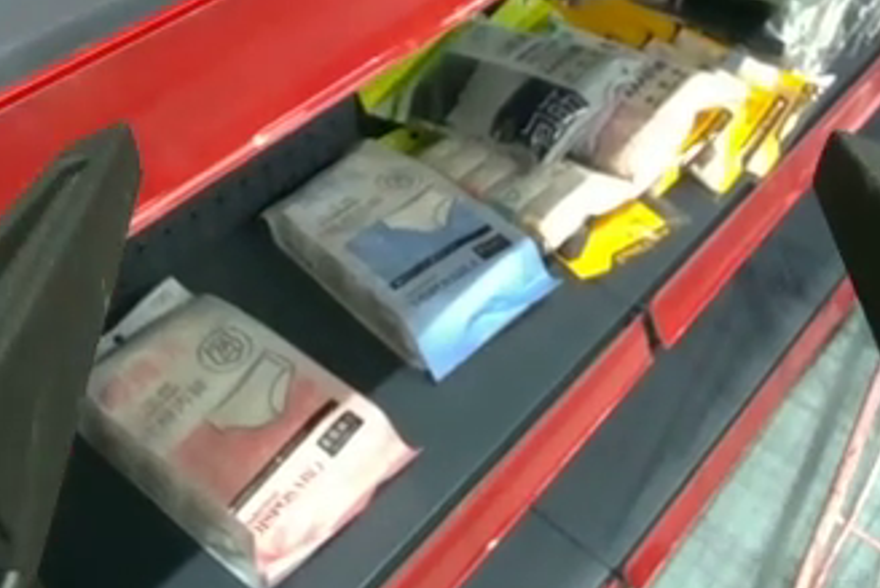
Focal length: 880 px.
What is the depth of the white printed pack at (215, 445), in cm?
53.6
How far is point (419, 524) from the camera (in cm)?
54.2
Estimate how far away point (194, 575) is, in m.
0.524
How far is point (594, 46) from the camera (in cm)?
74.4
